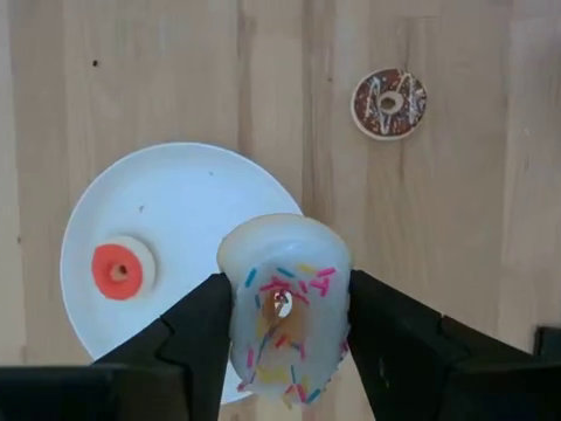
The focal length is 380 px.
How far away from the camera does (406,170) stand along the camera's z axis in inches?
11.16

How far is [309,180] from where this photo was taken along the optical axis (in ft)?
0.94

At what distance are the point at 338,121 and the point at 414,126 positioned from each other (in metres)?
0.05

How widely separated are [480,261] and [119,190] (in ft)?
0.90

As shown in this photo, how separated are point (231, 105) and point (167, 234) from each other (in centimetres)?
11.0

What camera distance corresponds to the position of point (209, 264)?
0.936 ft

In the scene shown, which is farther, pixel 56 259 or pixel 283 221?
pixel 56 259

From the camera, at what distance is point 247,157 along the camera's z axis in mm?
286

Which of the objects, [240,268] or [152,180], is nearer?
[240,268]

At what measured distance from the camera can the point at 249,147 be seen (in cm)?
28.6

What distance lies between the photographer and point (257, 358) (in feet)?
0.35

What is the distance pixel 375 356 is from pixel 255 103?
23.3 cm

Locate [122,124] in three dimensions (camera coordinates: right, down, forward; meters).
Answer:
(-0.125, -0.068, 0.290)

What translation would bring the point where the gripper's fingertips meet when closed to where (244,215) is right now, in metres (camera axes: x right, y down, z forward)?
(-0.028, -0.016, 0.173)

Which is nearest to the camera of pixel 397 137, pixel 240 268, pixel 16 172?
pixel 240 268

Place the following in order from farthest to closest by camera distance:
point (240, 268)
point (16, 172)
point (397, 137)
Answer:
point (16, 172), point (397, 137), point (240, 268)

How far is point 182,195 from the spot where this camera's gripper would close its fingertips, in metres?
0.19

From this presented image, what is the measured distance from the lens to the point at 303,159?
0.28 m

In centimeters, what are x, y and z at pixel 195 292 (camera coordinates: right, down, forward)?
(-2.0, 1.9, 8.6)

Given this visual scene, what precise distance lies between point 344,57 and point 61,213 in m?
0.25

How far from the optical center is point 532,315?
0.941ft

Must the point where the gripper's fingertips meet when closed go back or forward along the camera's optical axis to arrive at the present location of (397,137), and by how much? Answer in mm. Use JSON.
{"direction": "forward", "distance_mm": 160}

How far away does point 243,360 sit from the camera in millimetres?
104

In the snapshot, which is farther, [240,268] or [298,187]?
[298,187]

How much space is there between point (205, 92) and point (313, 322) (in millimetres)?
229

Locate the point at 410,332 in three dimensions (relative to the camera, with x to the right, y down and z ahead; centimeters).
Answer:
(2.3, 2.2, 7.0)

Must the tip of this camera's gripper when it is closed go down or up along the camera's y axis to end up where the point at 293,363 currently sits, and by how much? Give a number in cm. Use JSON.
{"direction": "down", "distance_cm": 2.2}
